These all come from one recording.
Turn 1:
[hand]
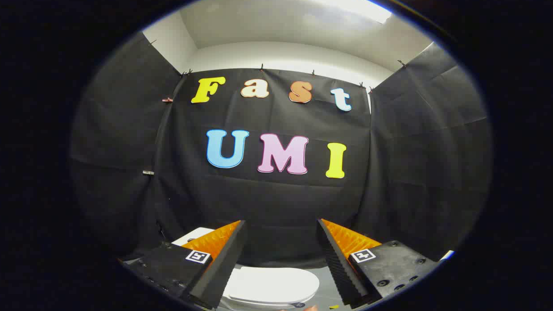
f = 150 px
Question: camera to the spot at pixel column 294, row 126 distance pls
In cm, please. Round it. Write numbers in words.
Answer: one hundred ten centimetres

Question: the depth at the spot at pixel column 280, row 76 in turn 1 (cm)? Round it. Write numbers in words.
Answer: one hundred nineteen centimetres

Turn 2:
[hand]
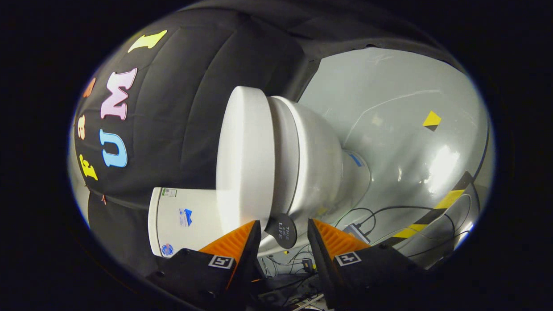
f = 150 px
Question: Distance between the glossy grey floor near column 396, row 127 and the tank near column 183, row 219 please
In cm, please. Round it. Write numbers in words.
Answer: seventy-eight centimetres

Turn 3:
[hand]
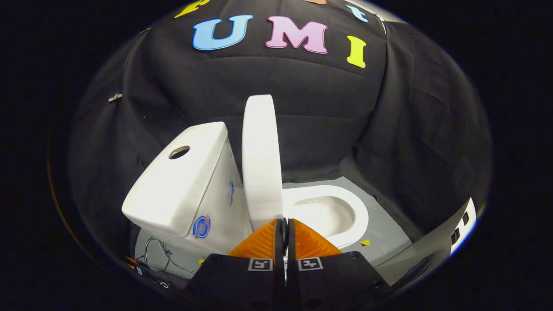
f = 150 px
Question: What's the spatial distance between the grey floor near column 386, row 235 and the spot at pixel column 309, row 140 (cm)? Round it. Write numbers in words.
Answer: one hundred two centimetres

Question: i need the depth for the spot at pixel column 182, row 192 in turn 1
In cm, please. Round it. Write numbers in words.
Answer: ninety-four centimetres

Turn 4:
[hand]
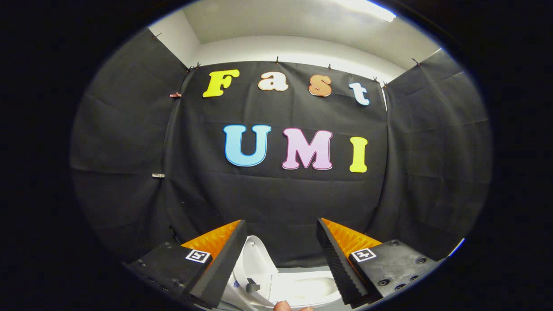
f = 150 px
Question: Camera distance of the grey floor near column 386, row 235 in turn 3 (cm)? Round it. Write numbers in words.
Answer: sixty-seven centimetres

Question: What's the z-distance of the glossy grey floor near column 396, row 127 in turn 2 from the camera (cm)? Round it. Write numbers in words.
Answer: thirty-four centimetres

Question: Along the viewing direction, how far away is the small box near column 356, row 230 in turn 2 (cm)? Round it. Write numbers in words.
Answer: thirty-one centimetres

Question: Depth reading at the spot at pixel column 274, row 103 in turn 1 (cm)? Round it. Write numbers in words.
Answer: one hundred thirteen centimetres

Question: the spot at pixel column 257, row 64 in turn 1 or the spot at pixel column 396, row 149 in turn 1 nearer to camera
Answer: the spot at pixel column 396, row 149 in turn 1

